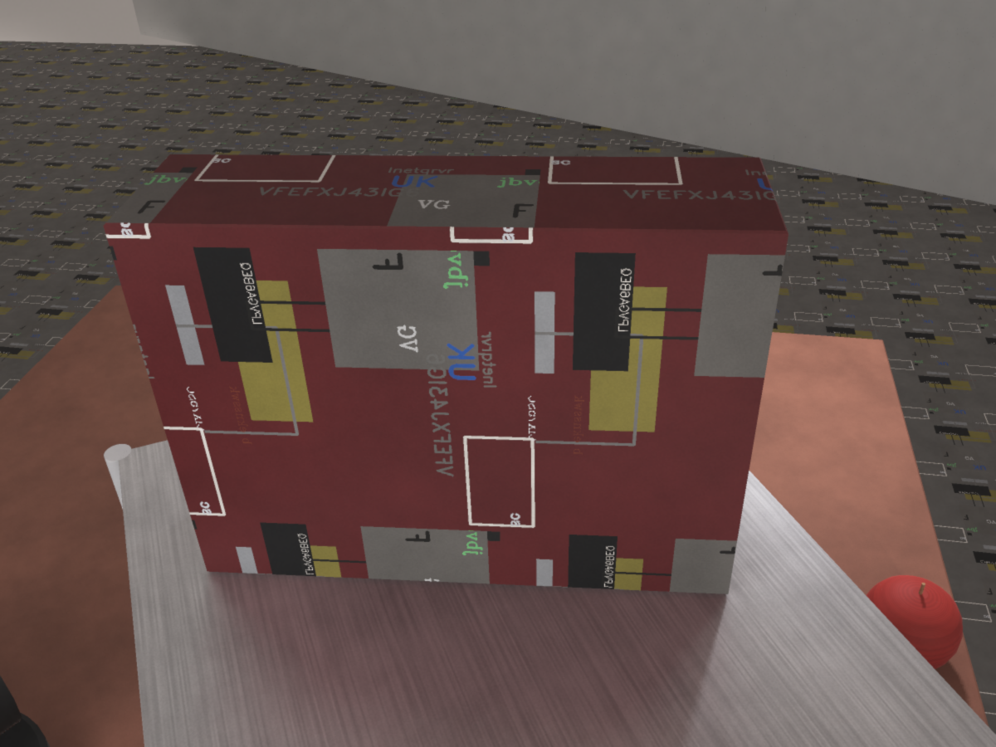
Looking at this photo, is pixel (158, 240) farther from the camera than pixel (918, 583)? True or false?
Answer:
false
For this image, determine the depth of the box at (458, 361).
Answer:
34.5 cm
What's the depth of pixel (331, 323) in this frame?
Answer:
34.0 cm
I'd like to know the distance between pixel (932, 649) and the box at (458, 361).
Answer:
50.3 cm
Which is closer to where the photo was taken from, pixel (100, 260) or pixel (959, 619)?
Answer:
pixel (959, 619)
